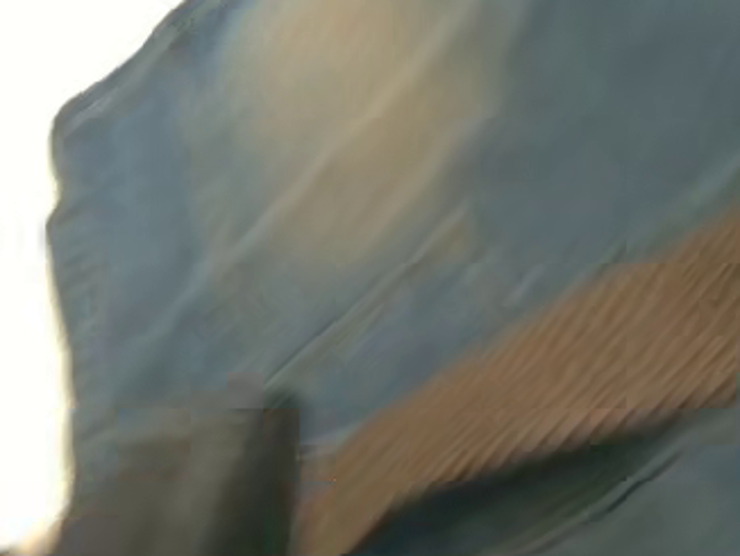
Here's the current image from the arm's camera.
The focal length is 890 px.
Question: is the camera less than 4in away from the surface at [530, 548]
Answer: no

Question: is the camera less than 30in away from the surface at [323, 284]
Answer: yes

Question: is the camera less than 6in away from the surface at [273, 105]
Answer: no

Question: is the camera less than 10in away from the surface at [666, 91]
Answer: yes

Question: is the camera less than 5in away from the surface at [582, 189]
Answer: no

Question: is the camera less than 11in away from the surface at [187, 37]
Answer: no

